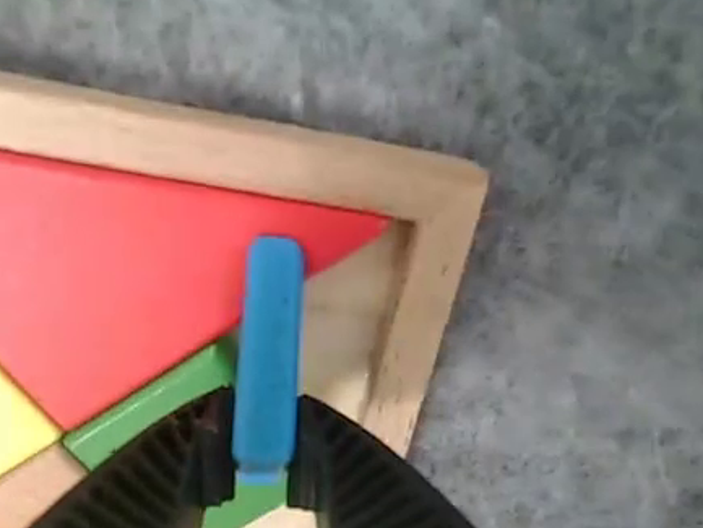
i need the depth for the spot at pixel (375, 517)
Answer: About 4 inches from the camera.
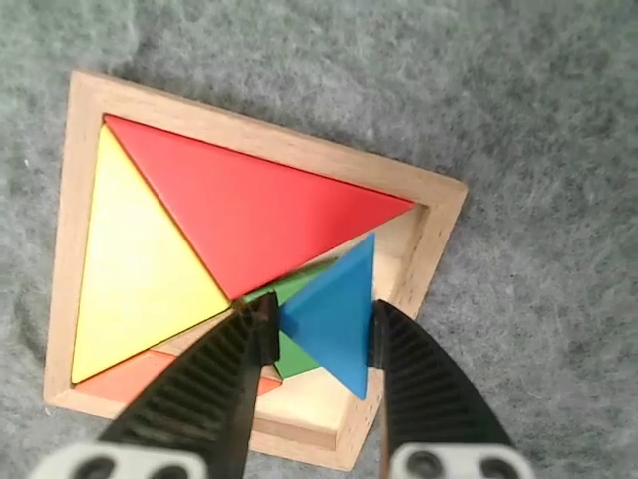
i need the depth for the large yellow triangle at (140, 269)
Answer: About 6 inches from the camera.
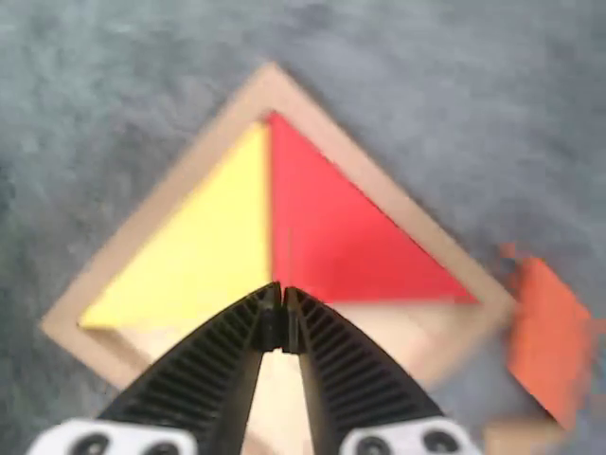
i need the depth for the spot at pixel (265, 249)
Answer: About 6 inches from the camera.
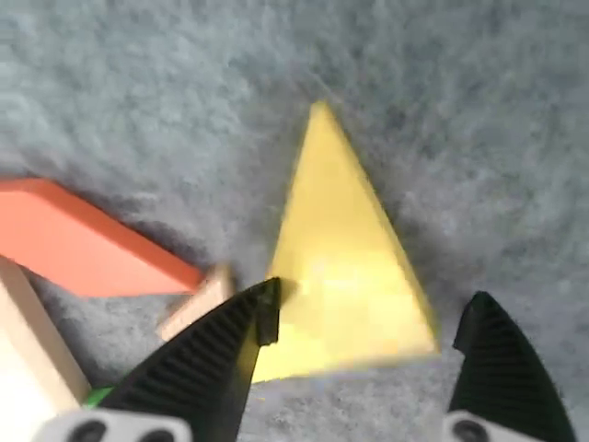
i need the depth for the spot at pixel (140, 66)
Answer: About 4 inches from the camera.
